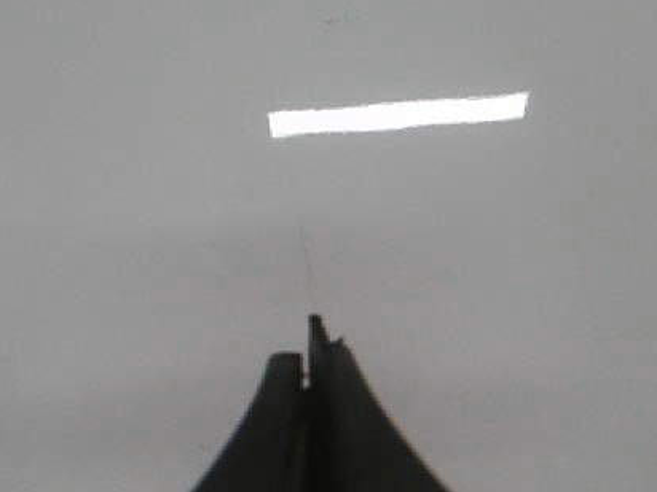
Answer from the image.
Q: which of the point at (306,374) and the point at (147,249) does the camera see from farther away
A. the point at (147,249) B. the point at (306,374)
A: A
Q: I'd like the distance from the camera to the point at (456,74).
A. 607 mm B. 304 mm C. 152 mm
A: B
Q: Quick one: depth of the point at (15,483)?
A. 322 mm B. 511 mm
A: A
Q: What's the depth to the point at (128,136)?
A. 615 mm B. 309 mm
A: B
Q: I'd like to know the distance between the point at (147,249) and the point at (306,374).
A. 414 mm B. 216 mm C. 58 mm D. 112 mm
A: B
